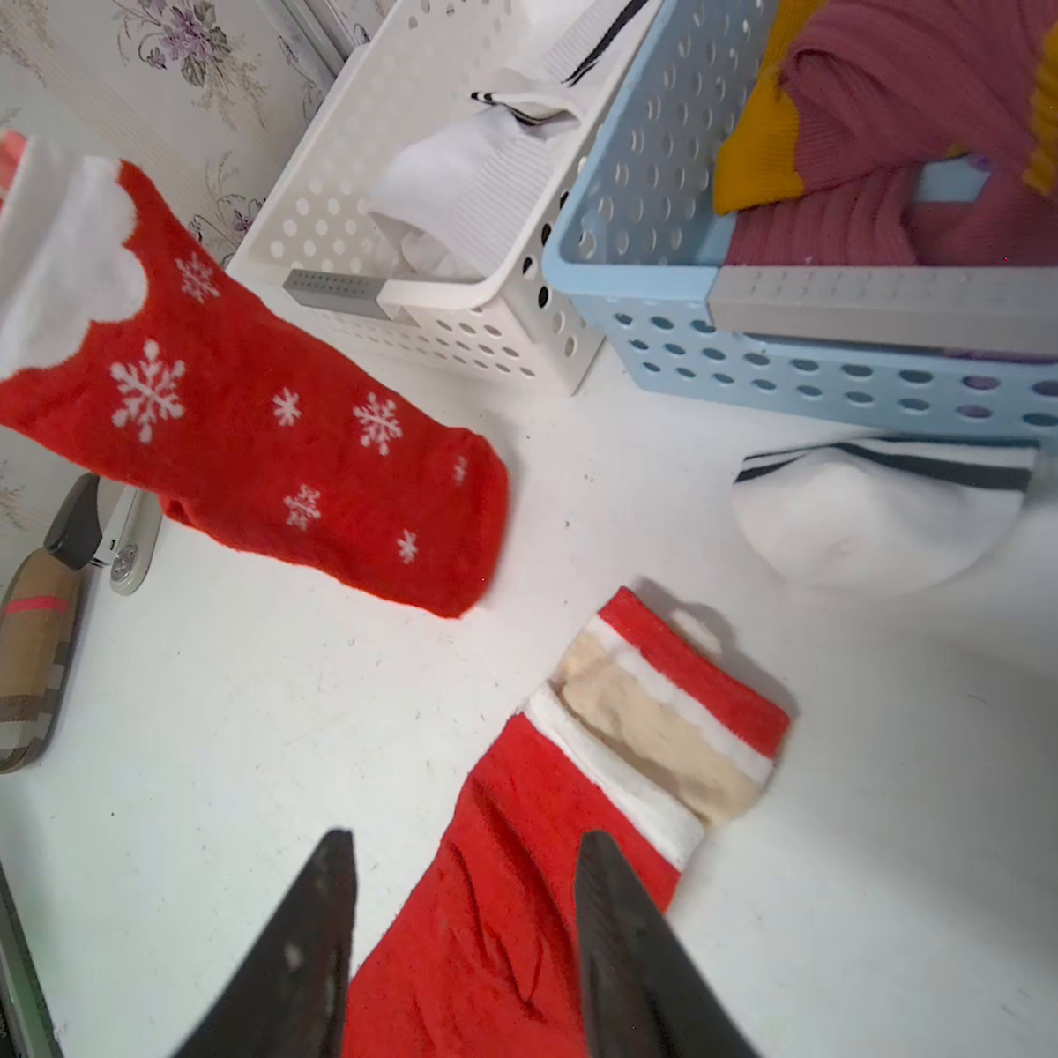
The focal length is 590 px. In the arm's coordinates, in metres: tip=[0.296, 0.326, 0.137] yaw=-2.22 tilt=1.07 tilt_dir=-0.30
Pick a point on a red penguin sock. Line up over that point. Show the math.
Red penguin sock: pixel (99, 339)
Where the gripper would land: (660, 870)
Gap right in the picture ≈ -0.088 m
Gap up in the picture ≈ 0.116 m
Picture right, in the arm's axes = (cos(yaw), sin(yaw)) = (cos(-2.22), sin(-2.22)) = (-0.605, -0.797)
Picture up, in the arm's axes = (-sin(yaw), cos(yaw)) = (0.797, -0.605)
Move = gap right × picture right + gap up × picture up = -0.088 × (-0.605, -0.797) + 0.116 × (0.797, -0.605) = (0.146, 0.000) m
Target = tip + move = (0.296, 0.326) + (0.146, 0.000) = (0.442, 0.326) m
Distance to move = √(0.146² + 0.000²) = 0.146 m
Lined up to begin with (within 0.02 m)? 0.146 ≥ 0.02, so no
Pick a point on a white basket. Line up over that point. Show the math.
White basket: pixel (498, 328)
Where the gripper would land: (660, 870)
Gap right in the picture ≈ -0.024 m
Gap up in the picture ≈ 0.184 m
Picture right, in the arm's axes = (cos(yaw), sin(yaw)) = (cos(-2.22), sin(-2.22)) = (-0.605, -0.797)
Picture up, in the arm's axes = (-sin(yaw), cos(yaw)) = (0.797, -0.605)
Move = gap right × picture right + gap up × picture up = -0.024 × (-0.605, -0.797) + 0.184 × (0.797, -0.605) = (0.161, -0.092) m
Target = tip + move = (0.296, 0.326) + (0.161, -0.092) = (0.457, 0.234) m
Distance to move = √(0.161² + (-0.092)²) = 0.185 m
Lined up to begin with (within 0.02 m)? 0.185 ≥ 0.02, so no
